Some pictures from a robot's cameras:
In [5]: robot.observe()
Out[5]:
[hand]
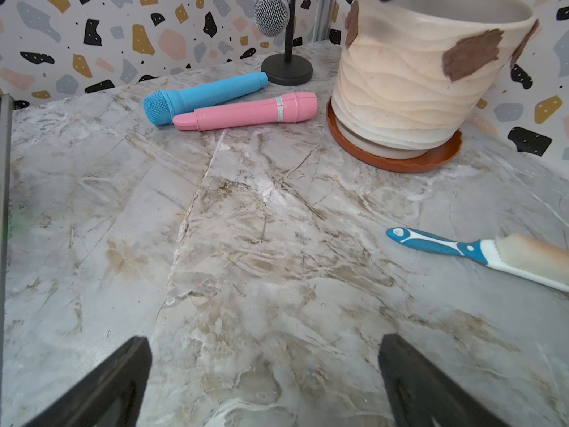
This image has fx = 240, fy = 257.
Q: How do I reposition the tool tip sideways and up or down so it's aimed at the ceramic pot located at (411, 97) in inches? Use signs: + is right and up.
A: (6.8, 2.7)
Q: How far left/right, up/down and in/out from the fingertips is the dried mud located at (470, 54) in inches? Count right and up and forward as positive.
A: (8.1, 4.3, 8.9)
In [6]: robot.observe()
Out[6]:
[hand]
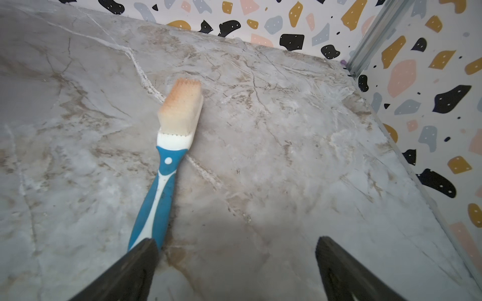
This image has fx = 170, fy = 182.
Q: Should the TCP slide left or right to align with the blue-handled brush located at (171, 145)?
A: left
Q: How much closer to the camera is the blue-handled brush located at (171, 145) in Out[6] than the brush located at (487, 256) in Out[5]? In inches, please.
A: 4.1
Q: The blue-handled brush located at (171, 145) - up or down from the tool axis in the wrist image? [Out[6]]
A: up
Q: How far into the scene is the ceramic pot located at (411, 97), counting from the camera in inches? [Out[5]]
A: 11.5
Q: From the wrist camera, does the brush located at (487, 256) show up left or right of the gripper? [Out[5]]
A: right
